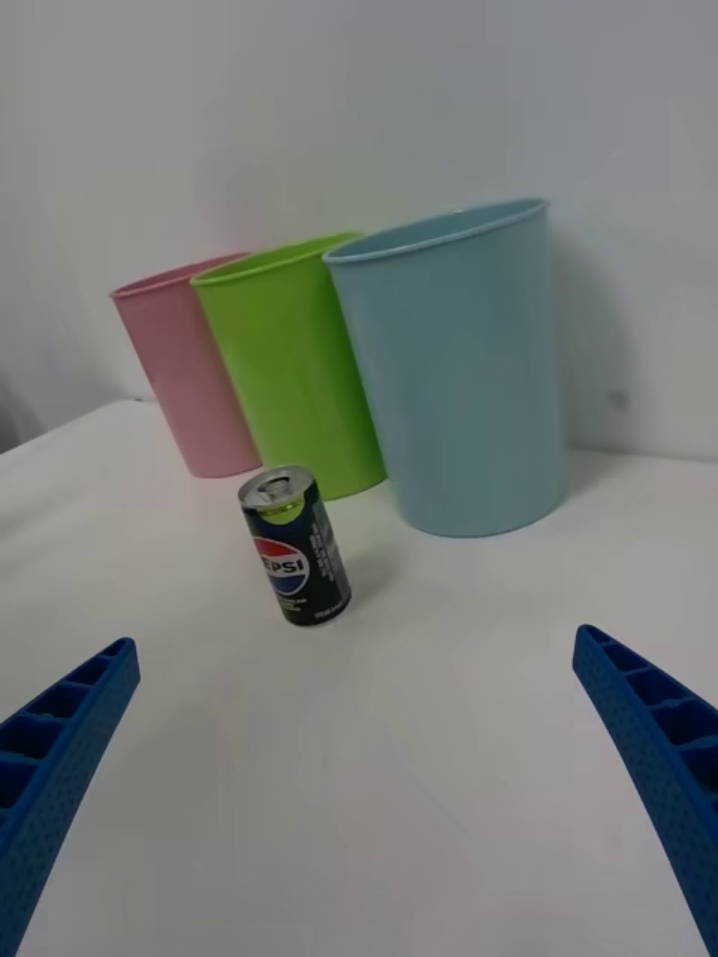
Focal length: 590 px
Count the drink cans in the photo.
One can
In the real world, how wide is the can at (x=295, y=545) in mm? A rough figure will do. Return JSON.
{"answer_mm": 51}
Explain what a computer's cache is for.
A cache keeps frequently used data close at hand so the computer can get it more quickly.
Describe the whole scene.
Three open-topped bins, pink, green and light blue, stand in a row against a pale wall on a white surface. A small dark Pepsi can stands in front of them. Two blue gripper fingers reach in from the lower left and right edges.
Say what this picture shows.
A dark Pepsi can stands on a white surface in front of a pink, a green and a light blue bin, with blue gripper fingers at the edges.
